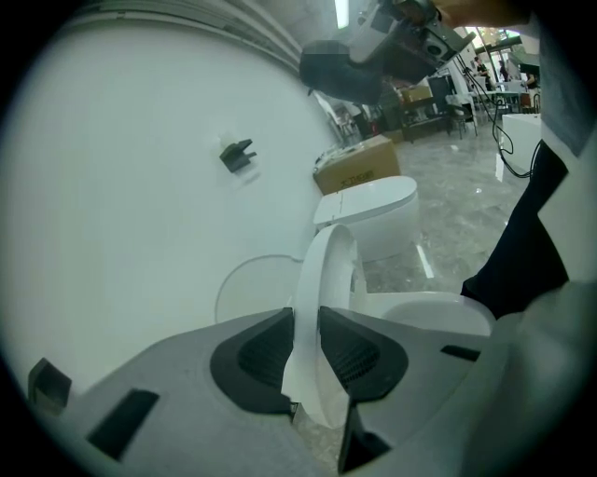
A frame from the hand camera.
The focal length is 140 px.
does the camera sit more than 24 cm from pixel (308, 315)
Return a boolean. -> false
